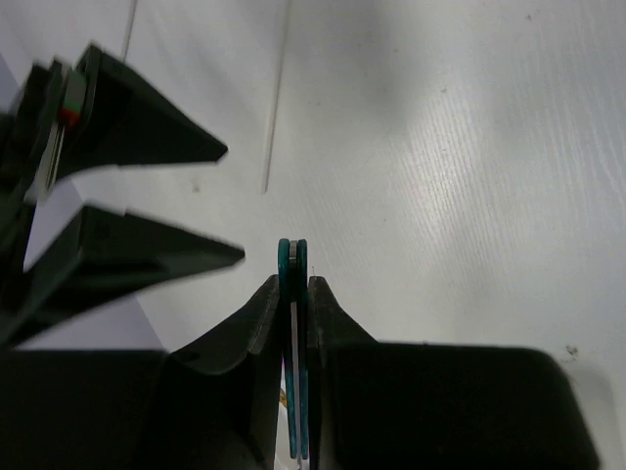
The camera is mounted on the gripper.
Q1. Order the spot at <541, 58> and the spot at <440, 76> by distance to the camera: which is closest? Answer in a sentence.
A1. Depth-wise, of the spot at <541, 58> and the spot at <440, 76>, the nearer is the spot at <541, 58>.

Q2. Compared to the spot at <65, 138>, how much farther from the lens is the spot at <52, 225>? Use centimeters. Answer in a sentence.
A2. Subtracting the depth of the spot at <65, 138> from that of the spot at <52, 225> gives 36.9 centimeters.

Q3. How far is the spot at <71, 347> from where the picture was taken? Use centimeters. Answer in a sentence.
A3. Relative to the camera, the spot at <71, 347> sits at a depth of 53.6 centimeters.

Q4. Estimate the camera's range to the spot at <263, 435>. Use centimeters. Answer in a sentence.
A4. The depth at the spot at <263, 435> is 8.9 centimeters.

